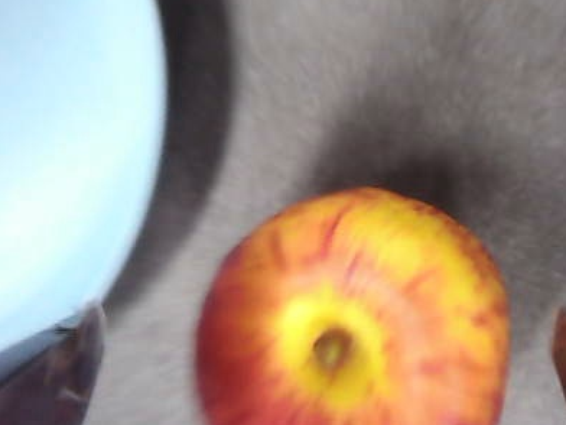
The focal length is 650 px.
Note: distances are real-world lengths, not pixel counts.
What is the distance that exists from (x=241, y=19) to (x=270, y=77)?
0.065ft

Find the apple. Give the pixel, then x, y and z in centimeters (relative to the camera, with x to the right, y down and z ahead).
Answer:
[353, 350], at (1.4, 2.7, 12.9)

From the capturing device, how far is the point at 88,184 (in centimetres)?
19.7

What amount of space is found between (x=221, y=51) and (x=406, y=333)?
0.11 metres

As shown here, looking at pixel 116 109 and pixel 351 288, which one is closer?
pixel 351 288

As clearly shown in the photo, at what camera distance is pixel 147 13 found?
0.18 meters

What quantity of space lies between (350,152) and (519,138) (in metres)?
0.05

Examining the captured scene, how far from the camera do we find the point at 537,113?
181 millimetres

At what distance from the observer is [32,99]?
202mm

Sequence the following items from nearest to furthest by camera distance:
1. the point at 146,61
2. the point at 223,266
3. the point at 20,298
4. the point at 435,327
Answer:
1. the point at 435,327
2. the point at 223,266
3. the point at 146,61
4. the point at 20,298

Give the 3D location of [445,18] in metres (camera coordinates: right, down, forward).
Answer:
(0.047, -0.056, 0.185)

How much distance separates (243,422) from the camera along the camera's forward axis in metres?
0.13

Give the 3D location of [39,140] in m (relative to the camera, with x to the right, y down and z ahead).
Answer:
(-0.073, -0.022, 0.202)

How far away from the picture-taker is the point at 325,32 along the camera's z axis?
192 mm

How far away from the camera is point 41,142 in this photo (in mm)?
202

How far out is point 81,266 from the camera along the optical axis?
0.628ft

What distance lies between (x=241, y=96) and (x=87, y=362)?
11.2 cm

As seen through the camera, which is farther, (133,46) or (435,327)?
(133,46)
